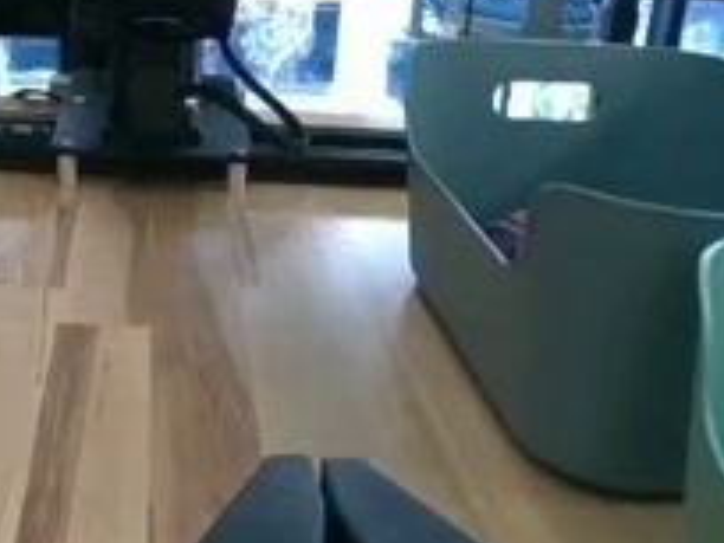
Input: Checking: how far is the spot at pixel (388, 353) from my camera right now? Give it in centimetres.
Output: 53 cm.
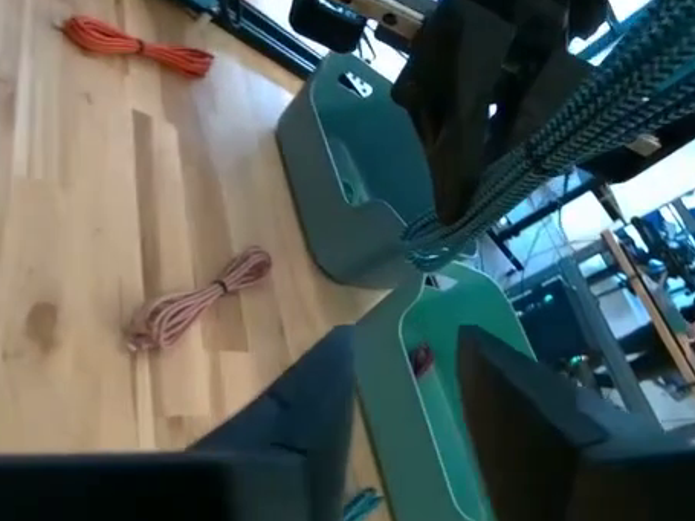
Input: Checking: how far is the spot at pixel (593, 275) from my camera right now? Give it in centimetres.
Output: 335 cm.
